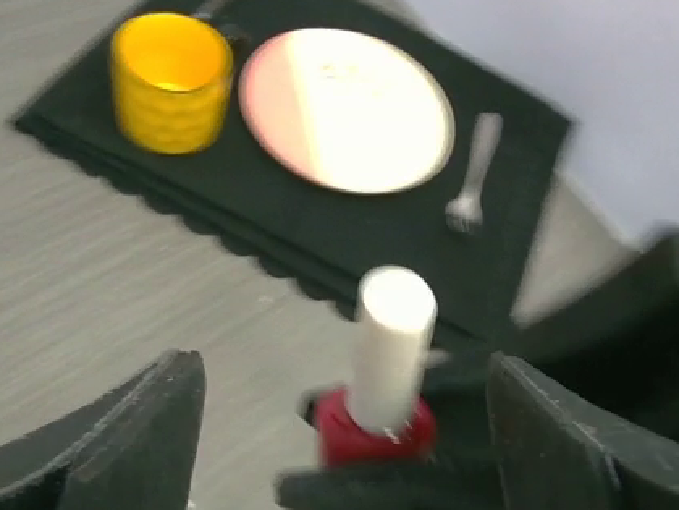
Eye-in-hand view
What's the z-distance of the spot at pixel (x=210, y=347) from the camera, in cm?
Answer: 49.9 centimetres
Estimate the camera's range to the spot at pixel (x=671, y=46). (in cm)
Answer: 60.9 centimetres
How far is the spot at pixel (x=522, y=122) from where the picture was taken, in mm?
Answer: 711 millimetres
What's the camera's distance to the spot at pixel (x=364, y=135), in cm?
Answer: 63.4 centimetres
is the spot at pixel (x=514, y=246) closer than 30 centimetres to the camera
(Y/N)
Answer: N
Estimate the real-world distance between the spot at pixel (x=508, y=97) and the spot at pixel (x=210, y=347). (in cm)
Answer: 44.3 centimetres
